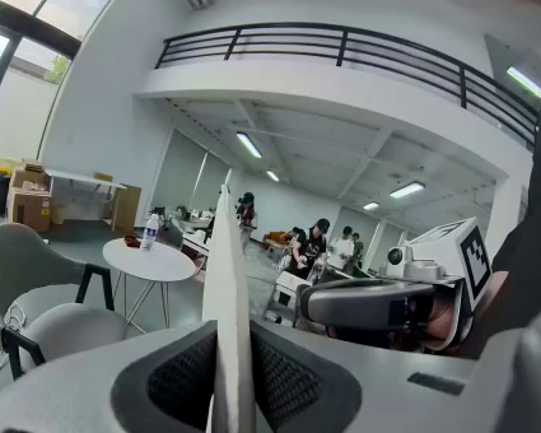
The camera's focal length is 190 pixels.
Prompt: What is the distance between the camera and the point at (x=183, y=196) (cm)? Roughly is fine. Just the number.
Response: 467

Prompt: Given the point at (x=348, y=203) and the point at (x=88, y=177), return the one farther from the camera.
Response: point at (x=348, y=203)

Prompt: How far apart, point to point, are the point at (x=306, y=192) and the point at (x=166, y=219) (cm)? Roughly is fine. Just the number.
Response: 383

